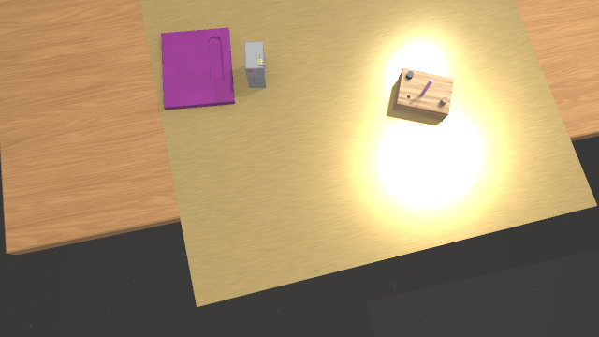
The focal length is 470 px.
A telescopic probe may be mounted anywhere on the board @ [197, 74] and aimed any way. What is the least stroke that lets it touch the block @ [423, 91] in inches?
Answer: 8.4 inches.
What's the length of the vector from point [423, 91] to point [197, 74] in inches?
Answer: 11.7 inches.
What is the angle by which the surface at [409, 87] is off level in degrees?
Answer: 0 degrees.
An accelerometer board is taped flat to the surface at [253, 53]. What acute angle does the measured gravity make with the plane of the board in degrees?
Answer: 90 degrees.
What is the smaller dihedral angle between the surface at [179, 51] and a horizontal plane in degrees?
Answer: 0 degrees.
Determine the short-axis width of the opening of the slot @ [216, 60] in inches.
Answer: 0.7 inches.
